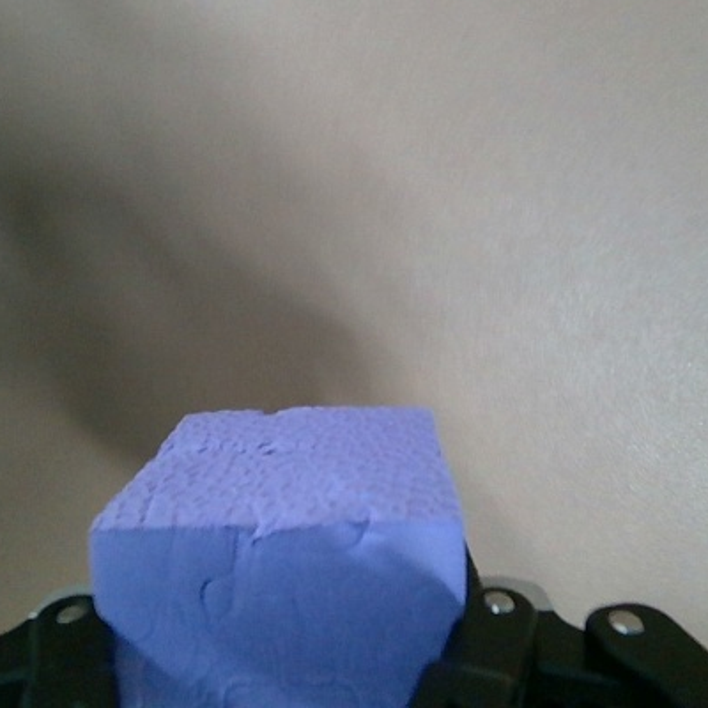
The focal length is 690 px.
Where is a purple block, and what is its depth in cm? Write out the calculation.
Location: (280, 561)
Edges: (91, 557), (464, 557)
Span in the image = 464 - 91 = 373 px
Actual span ≈ 5.6 cm
Distance = focal length × actual span / span in the image = 690 × 5.6 / 373 = 10.4 cm
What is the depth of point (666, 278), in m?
0.217
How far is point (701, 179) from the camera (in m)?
0.214
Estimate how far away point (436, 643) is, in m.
0.102
